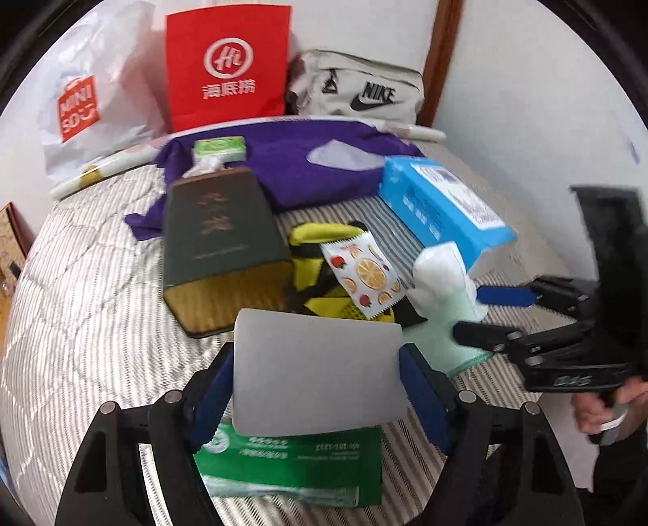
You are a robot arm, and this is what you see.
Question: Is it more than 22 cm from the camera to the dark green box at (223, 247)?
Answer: no

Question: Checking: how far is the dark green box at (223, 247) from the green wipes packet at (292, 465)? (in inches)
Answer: 5.3 in

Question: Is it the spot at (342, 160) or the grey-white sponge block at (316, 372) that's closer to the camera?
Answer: the grey-white sponge block at (316, 372)

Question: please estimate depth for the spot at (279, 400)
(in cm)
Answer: 9.2 cm

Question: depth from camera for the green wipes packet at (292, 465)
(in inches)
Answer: 4.5 in

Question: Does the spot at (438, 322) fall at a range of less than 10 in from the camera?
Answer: yes

